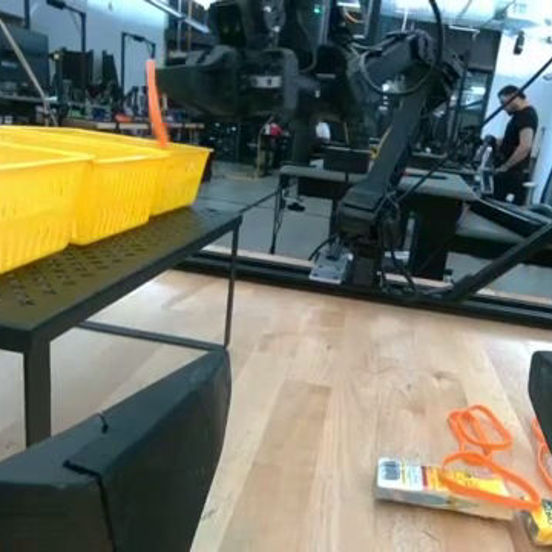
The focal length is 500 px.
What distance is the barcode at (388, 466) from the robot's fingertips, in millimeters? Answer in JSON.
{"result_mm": 279}
